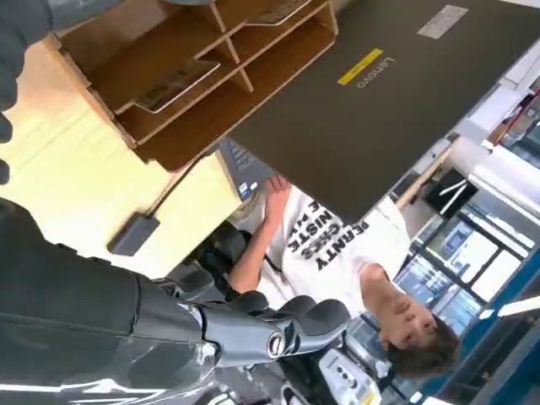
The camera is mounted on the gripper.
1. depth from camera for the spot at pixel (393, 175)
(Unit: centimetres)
37.5 centimetres
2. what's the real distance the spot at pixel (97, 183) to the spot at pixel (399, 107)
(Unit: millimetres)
364 millimetres
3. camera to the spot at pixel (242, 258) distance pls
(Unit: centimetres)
105.7 centimetres
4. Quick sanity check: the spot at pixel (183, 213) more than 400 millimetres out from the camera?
Yes
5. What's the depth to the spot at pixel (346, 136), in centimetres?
41.9 centimetres
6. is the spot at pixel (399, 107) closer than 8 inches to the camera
No
